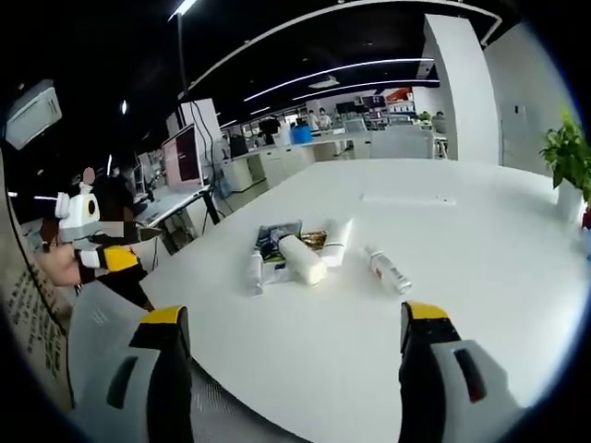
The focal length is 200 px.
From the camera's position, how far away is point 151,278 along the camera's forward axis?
0.425 meters

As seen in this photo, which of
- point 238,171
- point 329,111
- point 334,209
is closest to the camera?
point 334,209

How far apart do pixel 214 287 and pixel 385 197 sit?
51.9 cm

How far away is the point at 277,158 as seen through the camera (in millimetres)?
2903

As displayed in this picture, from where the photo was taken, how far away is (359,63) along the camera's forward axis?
319.2 cm

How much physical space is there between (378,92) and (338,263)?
6002mm

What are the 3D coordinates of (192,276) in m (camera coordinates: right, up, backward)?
(-0.241, -0.133, -0.402)

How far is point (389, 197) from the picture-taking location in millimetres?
531

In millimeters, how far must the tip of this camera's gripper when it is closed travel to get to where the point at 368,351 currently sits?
140

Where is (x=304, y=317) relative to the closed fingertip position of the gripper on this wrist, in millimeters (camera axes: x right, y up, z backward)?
(3, -85, -127)

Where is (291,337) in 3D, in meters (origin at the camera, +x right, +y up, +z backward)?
(-0.004, -0.158, -0.229)

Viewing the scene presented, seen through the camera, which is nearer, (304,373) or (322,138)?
(304,373)

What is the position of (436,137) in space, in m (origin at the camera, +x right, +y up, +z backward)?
(1.644, 0.968, -1.650)

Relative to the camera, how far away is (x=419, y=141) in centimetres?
90.3

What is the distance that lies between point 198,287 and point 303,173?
79.8 cm

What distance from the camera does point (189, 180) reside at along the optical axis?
2.100ft

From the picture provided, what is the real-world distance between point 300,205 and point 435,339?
58.7cm

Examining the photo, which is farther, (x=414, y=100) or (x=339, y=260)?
(x=414, y=100)

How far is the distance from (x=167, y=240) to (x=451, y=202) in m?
2.059

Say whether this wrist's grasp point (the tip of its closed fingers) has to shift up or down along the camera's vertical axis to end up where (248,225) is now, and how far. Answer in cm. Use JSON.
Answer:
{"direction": "up", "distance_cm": 4.0}

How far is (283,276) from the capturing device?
34.5 cm

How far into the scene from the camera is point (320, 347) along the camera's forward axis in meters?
0.206

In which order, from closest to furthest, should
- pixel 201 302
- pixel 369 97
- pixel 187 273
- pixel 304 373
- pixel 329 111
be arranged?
pixel 304 373 < pixel 201 302 < pixel 187 273 < pixel 369 97 < pixel 329 111

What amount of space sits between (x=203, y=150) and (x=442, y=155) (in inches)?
176.88

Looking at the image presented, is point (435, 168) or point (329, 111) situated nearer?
point (435, 168)

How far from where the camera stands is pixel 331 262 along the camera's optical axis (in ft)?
1.080

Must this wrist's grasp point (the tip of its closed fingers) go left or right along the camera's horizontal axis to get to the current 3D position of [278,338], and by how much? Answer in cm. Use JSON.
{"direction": "left", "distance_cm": 3.3}
